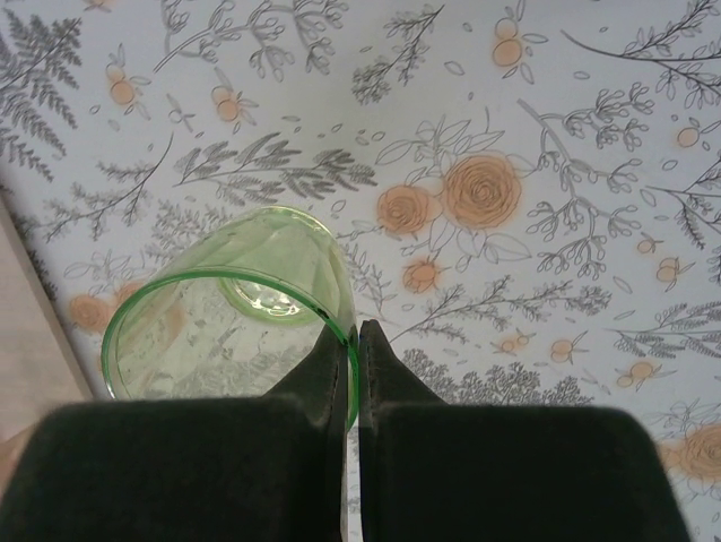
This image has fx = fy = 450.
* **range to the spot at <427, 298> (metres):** 0.254
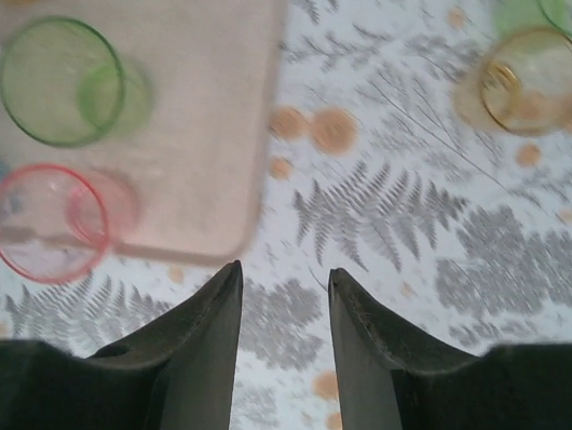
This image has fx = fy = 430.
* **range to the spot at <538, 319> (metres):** 0.393
